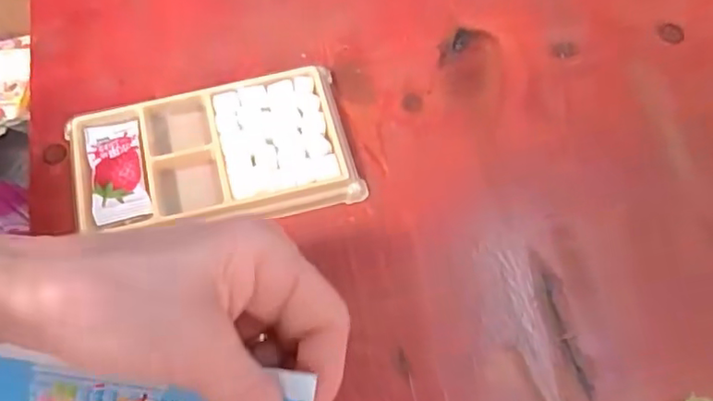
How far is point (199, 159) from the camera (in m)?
0.28
